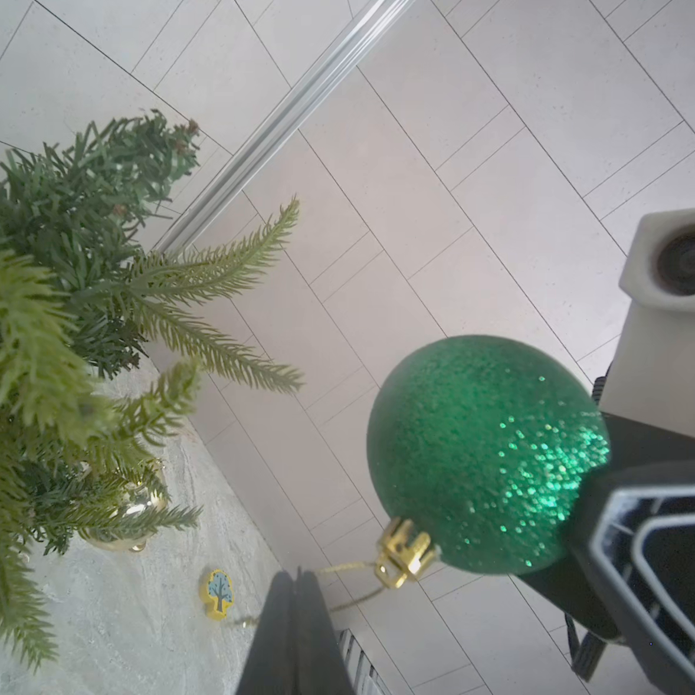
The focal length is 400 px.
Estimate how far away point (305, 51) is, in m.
0.552
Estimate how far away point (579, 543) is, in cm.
8.3
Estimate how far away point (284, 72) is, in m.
0.563
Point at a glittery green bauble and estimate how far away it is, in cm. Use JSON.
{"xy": [485, 438], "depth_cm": 8.8}
